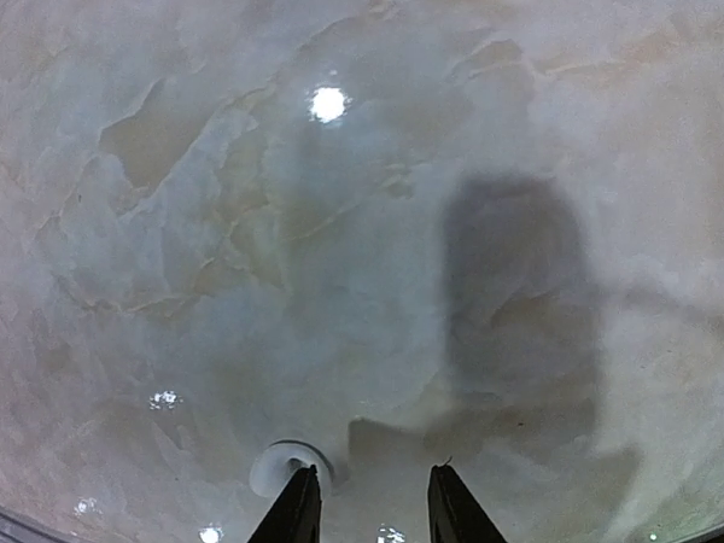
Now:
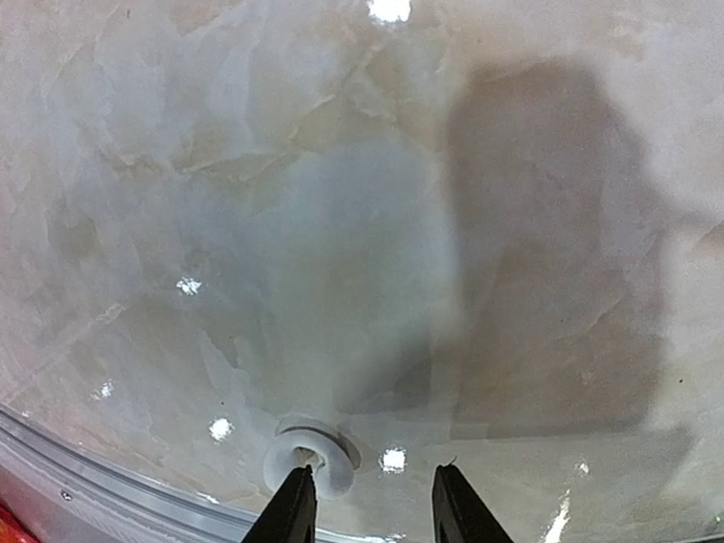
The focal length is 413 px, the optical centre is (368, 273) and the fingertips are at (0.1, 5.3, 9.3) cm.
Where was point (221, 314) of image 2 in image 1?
[166, 409]
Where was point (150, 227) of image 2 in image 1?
[110, 349]
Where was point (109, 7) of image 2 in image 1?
[66, 192]
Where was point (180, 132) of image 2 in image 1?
[123, 284]
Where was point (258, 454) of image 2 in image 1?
[209, 520]
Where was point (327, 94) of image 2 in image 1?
[210, 257]
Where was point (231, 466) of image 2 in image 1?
[191, 533]
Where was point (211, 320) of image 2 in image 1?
[159, 414]
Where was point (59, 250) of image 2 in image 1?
[44, 366]
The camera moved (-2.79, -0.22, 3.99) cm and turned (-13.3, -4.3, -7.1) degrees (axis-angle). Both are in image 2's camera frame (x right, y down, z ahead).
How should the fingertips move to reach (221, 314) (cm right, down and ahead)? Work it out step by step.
Match in image 1: (166, 409)
Lens distortion: too large to triangulate
Depth ~ 10.4 cm
Right of the camera ~ -3.9 cm
Down from the camera ~ 1.1 cm
From the fingertips = (right, down, depth) - fingertips = (-3.9, 1.1, 10.4) - (0.1, 5.3, 9.3) = (-4.0, -4.2, 1.1) cm
Between the fingers? no
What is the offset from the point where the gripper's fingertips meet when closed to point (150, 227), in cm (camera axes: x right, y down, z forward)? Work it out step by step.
Match in image 1: (110, 349)
Lens distortion: too large to triangulate
Depth ~ 9.8 cm
Right of the camera ~ -5.8 cm
Down from the camera ~ -1.2 cm
From the fingertips = (right, down, depth) - fingertips = (-5.8, -1.2, 9.8) - (0.1, 5.3, 9.3) = (-5.9, -6.5, 0.5) cm
Between the fingers? no
